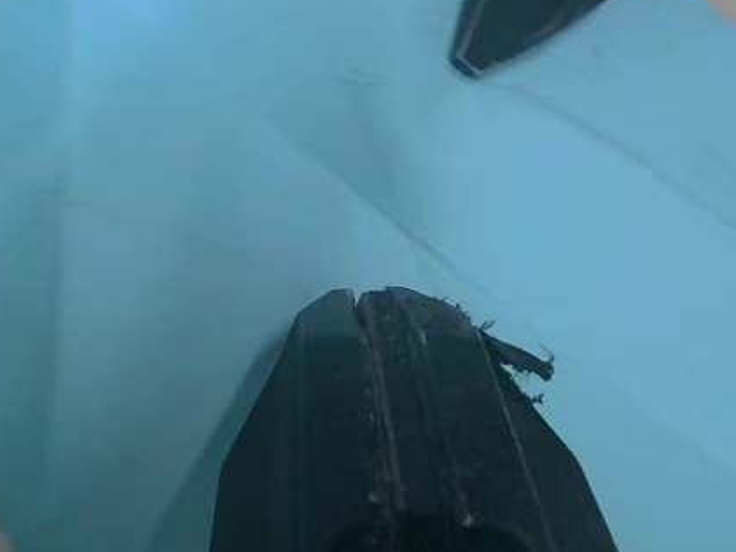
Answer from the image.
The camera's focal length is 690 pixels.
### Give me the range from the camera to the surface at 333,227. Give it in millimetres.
approx. 103 millimetres

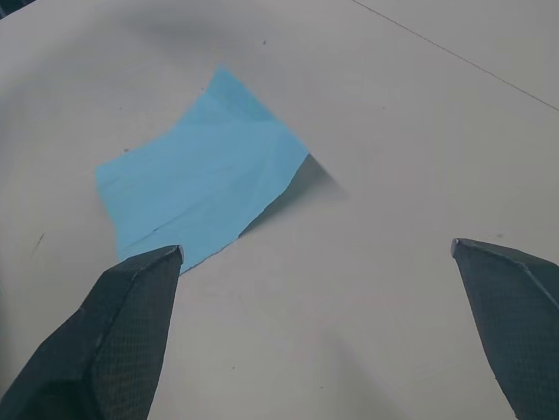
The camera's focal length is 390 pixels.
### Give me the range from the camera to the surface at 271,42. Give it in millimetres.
approx. 336 millimetres

